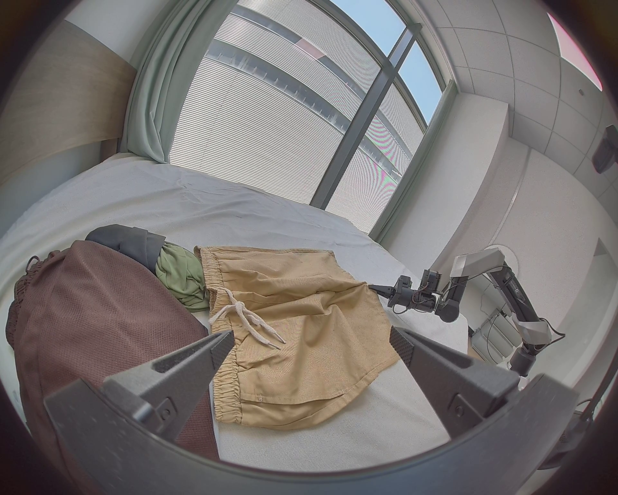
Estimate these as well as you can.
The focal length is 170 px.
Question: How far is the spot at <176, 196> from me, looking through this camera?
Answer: 0.465 metres

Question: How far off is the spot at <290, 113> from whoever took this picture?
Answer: 1.025 metres

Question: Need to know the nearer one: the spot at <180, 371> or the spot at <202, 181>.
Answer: the spot at <180, 371>

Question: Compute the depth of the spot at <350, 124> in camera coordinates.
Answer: 1.315 metres

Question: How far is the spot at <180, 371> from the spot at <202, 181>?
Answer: 0.934 metres

